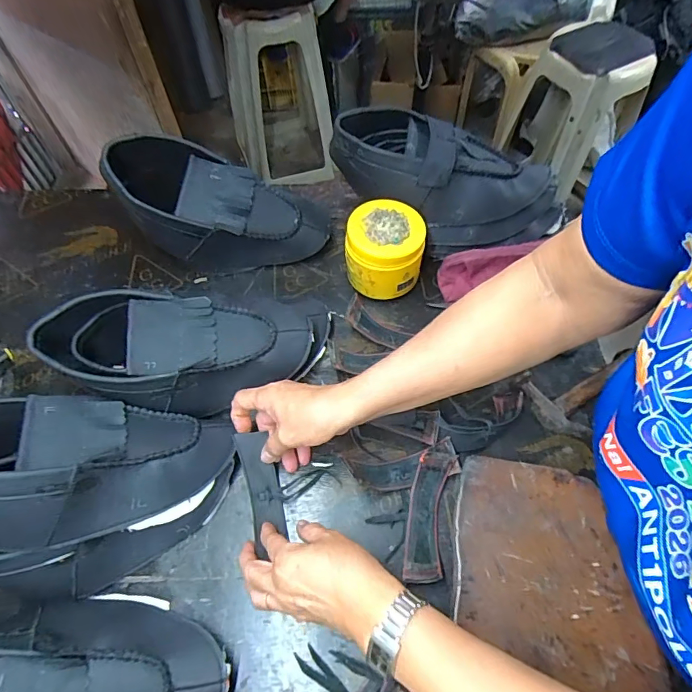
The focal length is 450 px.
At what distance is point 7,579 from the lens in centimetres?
38.6

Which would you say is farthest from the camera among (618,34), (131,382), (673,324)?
(618,34)

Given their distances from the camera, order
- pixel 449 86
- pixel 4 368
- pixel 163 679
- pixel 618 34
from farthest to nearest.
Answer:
pixel 449 86
pixel 618 34
pixel 4 368
pixel 163 679

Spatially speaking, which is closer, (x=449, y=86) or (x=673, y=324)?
(x=673, y=324)

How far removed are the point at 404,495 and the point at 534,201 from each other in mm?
404

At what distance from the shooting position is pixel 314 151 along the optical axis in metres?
1.892

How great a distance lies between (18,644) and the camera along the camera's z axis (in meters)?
0.358

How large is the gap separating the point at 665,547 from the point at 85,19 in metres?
1.559

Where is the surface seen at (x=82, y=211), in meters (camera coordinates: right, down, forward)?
(-0.403, -0.206, 0.693)

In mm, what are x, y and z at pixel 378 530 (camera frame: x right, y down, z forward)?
(32, 185, 452)

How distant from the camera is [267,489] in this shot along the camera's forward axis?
0.465 meters

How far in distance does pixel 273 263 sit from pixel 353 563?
403mm

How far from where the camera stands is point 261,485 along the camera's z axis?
0.465m

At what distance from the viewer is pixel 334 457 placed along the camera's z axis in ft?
1.607

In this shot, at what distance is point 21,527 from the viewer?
36.9 cm

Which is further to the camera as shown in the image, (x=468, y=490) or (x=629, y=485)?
(x=468, y=490)

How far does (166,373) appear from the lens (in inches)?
17.72

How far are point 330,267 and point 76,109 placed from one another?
1517 mm

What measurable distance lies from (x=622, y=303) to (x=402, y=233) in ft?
0.866

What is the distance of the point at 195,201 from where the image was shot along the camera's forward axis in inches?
21.33

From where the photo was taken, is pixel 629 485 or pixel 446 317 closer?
pixel 629 485

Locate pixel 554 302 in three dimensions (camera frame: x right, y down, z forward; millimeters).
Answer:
(166, -35, 360)

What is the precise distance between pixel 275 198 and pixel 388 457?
1.162 ft
